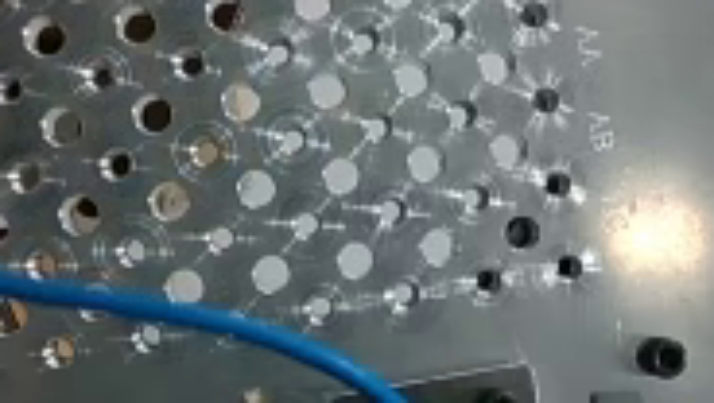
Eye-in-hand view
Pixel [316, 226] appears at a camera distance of 27.3 cm.
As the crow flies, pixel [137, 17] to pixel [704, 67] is 13.2 cm.
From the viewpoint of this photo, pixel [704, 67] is 27.7 cm away.
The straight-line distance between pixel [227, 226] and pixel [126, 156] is 2.7 cm.
